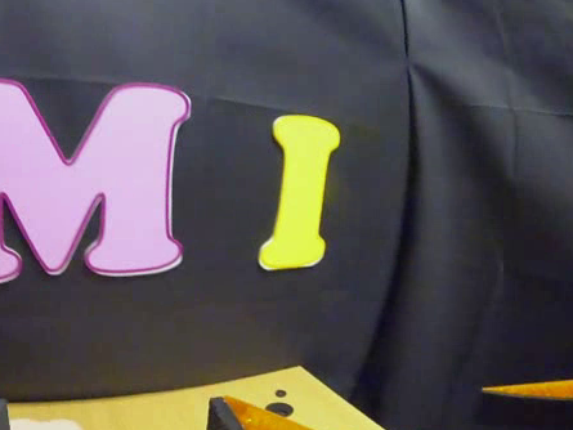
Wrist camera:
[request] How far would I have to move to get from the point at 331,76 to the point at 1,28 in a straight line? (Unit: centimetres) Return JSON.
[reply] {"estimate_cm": 61.2}
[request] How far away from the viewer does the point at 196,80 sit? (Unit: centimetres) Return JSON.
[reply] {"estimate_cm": 62.4}
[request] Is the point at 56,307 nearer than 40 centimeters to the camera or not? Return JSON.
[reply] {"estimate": false}
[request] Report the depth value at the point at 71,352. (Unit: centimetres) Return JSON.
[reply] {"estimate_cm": 59.0}
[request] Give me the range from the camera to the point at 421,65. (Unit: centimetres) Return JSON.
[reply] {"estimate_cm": 105.2}
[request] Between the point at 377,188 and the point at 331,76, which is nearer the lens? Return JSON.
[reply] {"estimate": "point at 331,76"}
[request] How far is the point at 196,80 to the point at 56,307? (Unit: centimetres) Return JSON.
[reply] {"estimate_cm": 46.6}
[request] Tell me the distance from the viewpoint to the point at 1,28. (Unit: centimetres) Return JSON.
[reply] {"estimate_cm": 42.1}
